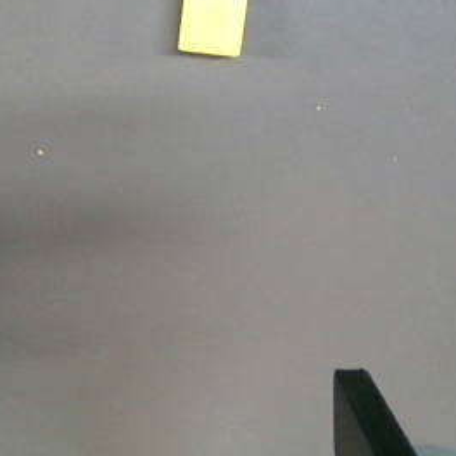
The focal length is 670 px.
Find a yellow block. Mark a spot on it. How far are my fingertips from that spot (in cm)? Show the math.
Where the fingertips would meet: pixel (138, 384), depth ≈ 16.4 cm
Yellow block: pixel (215, 16), depth ≈ 52.7 cm
Ahead = object depth − fingertip depth = 52.7 − 16.4 = 36.3 cm
Right of the fingertips ≈ 3.7 cm
Down from the fingertips ≈ -15.8 cm
Distance = √(ahead² + right² + down²) = √(36.3² + 3.7² + (-15.8)²) = 39.8 cm
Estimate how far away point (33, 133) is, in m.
0.591
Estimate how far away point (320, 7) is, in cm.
56.6
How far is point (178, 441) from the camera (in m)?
0.642
